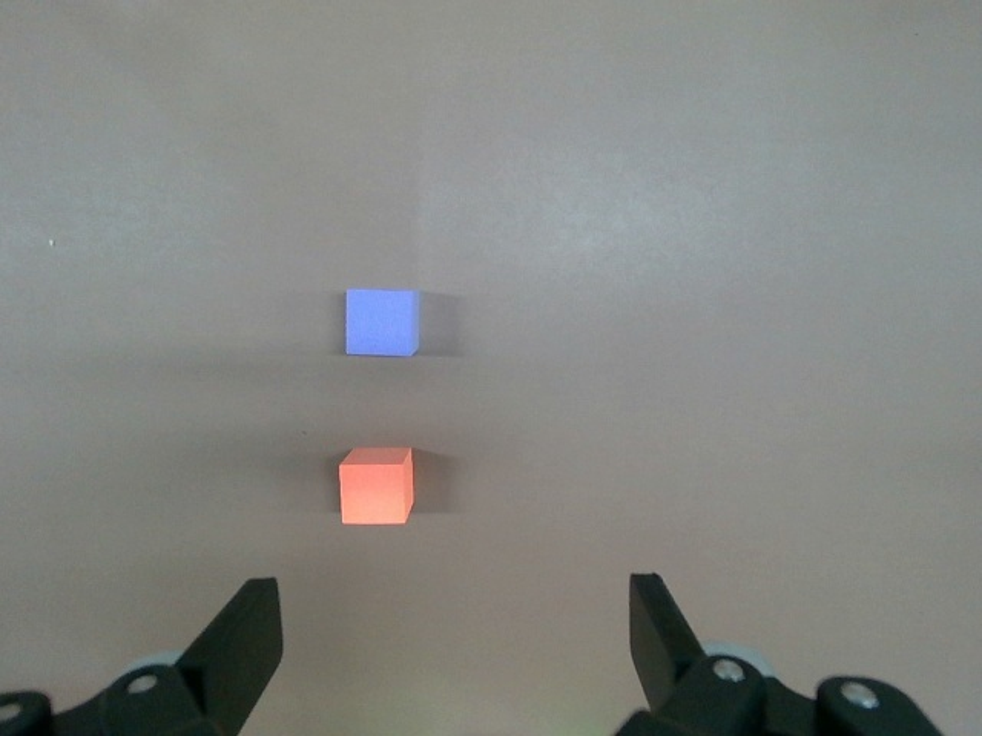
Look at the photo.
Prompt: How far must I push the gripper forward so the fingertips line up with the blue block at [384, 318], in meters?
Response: That'd be 0.390 m.

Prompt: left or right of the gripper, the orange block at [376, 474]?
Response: Going by the photo, left.

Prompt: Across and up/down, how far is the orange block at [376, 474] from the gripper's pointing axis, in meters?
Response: The gripper should go 0.099 m to the left and 0.087 m down.

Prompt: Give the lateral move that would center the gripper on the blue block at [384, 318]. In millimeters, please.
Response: Should be 86 mm to the left.

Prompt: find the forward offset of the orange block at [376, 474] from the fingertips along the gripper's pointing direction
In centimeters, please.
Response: Roughly 39.9 cm ahead of the tips.

